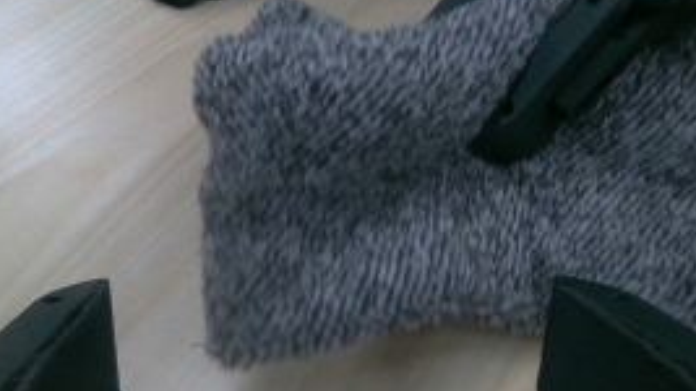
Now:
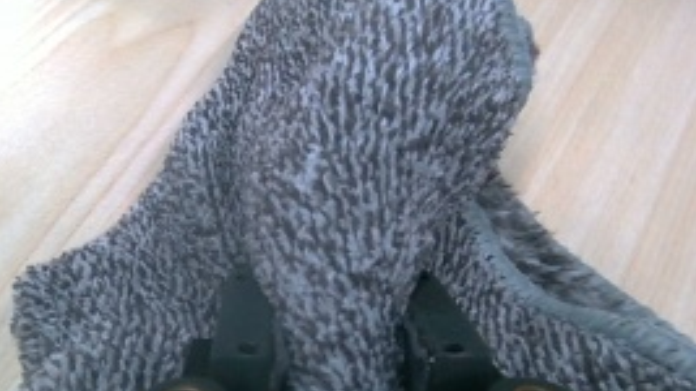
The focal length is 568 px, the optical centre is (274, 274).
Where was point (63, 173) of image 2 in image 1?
[164, 136]
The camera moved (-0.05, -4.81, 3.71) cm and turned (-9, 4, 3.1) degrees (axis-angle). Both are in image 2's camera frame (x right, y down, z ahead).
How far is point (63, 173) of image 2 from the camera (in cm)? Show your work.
Match in image 1: (164, 136)
Lens distortion: small
With the camera's turn undone = (164, 136) rotated by (9, -4, -3.1) degrees = (105, 41)
Parallax in y = 41 - 173 = -132 px
Pixels from centre = 41 - 274 = -233 px
Depth = (focal length × move down - pixels from centre × move ahead) / parallax = (568 × (-4.81) - (-233) × 3.71) / (-132) = (-2732.08 - (-864.43)) / (-132) = -1867.65 / (-132) = 14.1 cm
